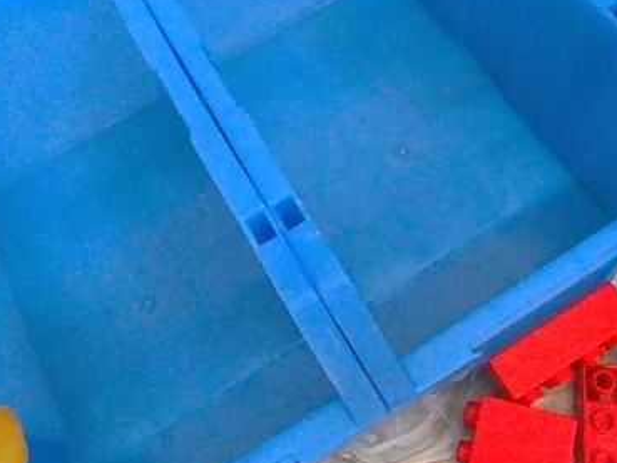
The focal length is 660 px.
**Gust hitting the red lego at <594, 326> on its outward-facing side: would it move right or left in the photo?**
left

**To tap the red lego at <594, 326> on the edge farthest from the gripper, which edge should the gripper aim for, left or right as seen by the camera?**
right

